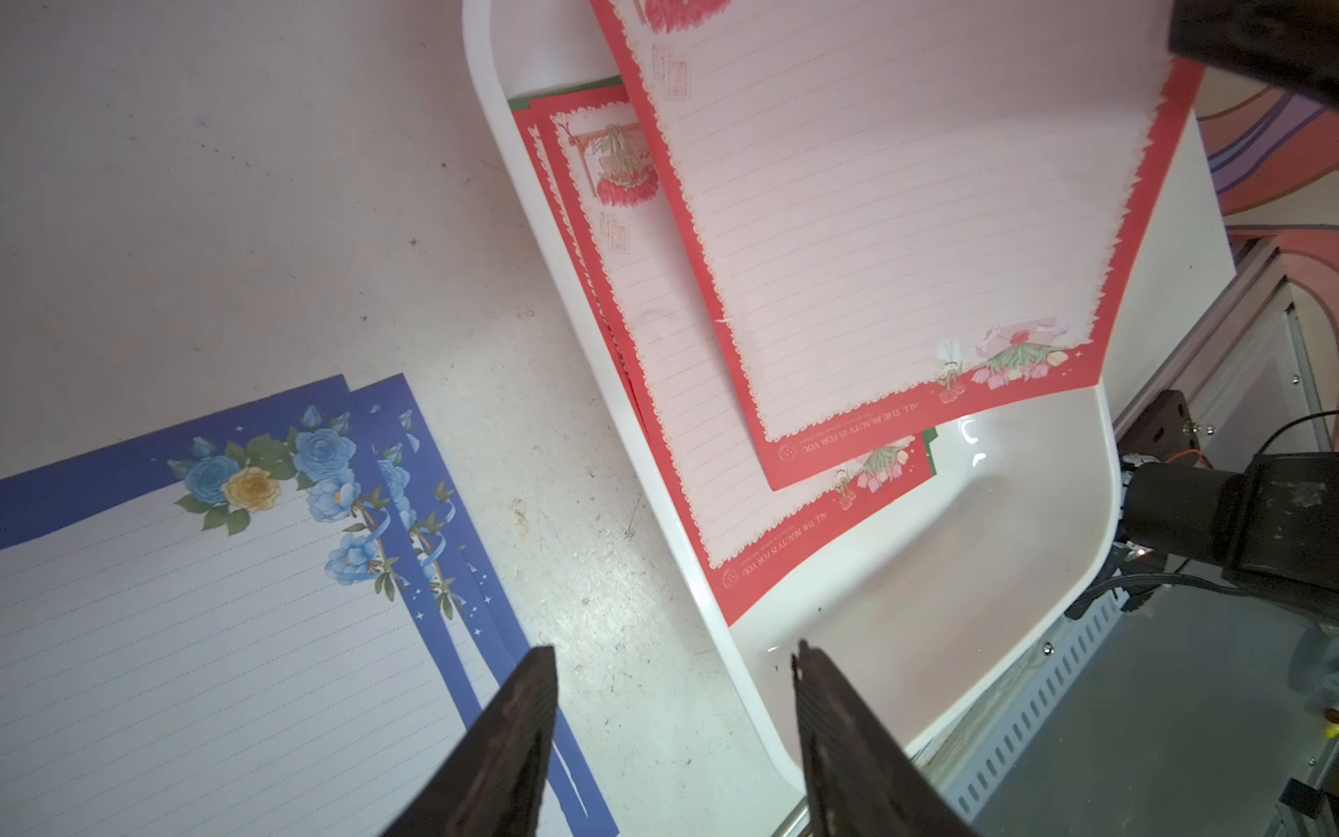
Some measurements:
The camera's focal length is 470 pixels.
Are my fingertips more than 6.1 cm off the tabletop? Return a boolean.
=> True.
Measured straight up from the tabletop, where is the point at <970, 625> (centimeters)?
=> 5.1 cm.
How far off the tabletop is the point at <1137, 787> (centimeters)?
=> 0.0 cm.
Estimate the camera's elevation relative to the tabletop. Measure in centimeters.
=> 23.1 cm.
